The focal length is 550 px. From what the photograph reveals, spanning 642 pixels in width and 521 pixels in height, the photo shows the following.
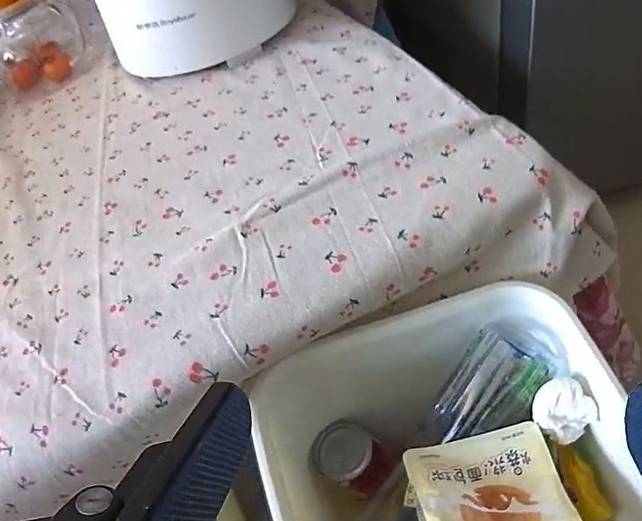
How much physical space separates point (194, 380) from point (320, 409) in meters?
0.114

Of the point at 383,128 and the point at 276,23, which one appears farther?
the point at 276,23

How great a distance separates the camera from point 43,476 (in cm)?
29.5

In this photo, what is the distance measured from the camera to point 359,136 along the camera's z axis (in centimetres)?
41.9

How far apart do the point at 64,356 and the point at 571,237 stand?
0.360 m

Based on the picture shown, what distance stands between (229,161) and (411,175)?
0.151 m

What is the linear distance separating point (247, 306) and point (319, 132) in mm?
172

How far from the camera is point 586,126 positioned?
0.578 meters

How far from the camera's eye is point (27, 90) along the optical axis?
0.632 meters

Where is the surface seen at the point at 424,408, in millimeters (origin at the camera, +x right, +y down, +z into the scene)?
(82, 122, 432)

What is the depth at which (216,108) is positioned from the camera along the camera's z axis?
490 mm

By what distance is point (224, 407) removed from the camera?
0.109 meters

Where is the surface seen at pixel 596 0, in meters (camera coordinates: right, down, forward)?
(0.268, -0.268, 0.457)

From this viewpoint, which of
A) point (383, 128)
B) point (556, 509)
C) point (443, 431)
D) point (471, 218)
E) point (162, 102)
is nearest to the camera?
point (556, 509)

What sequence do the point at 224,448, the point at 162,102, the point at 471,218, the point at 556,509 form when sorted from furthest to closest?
the point at 162,102 → the point at 471,218 → the point at 556,509 → the point at 224,448

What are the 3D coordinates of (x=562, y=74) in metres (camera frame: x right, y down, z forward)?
(0.252, -0.201, 0.519)

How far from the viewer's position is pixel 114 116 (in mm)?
527

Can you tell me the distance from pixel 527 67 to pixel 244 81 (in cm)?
29.0

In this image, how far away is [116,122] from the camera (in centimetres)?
51.7

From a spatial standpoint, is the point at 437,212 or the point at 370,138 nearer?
the point at 437,212

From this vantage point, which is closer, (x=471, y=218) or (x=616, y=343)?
(x=471, y=218)

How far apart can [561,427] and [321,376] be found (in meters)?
0.165

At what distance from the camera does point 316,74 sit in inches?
19.48
